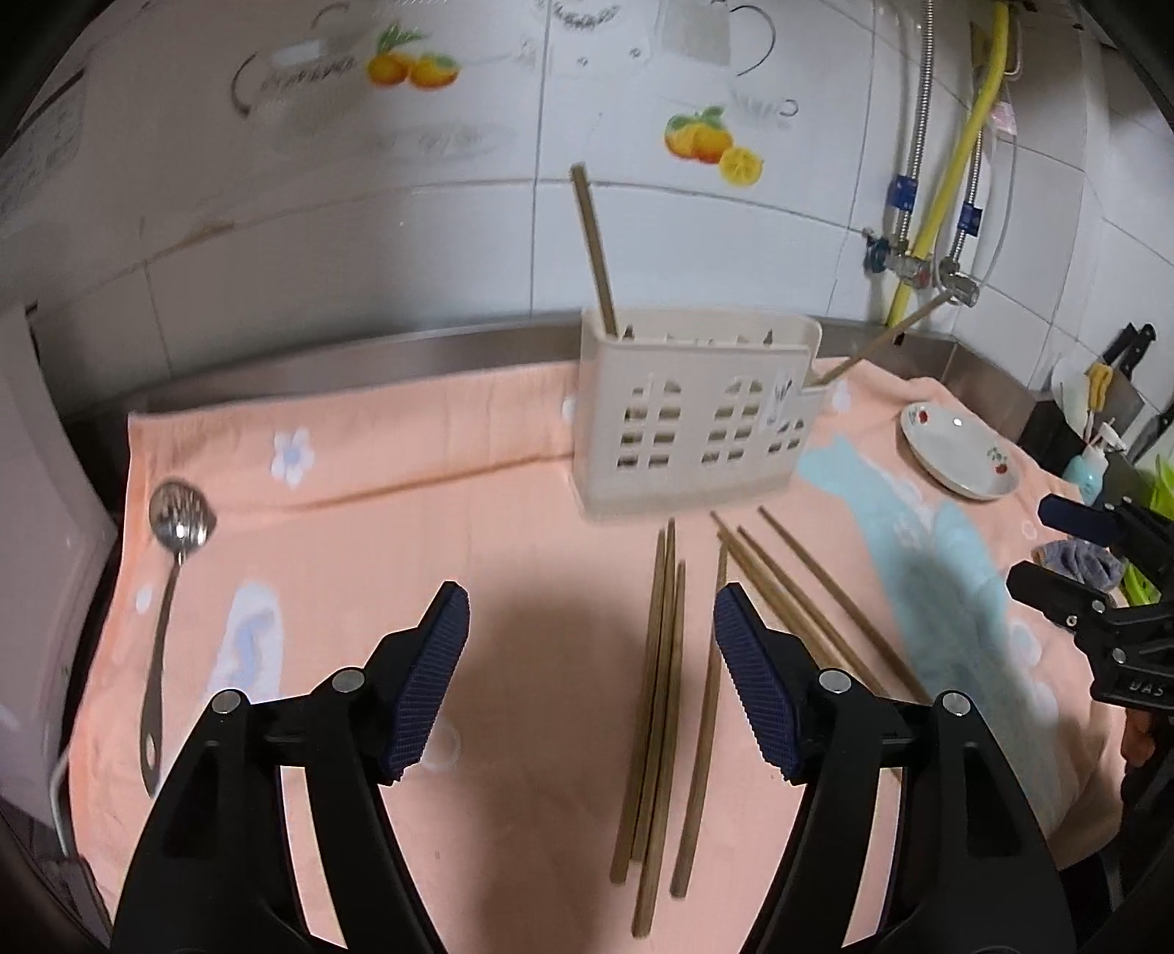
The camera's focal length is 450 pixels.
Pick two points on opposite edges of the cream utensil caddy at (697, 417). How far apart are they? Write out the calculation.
True span ≈ 15.0 cm
Opposite edges: (689, 508), (707, 309)
Apparent span = sqrt((707 - 689)^2 + (508 - 309)^2) = 200 px
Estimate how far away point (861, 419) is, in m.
0.476
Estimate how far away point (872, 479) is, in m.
0.402
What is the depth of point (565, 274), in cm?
33.5
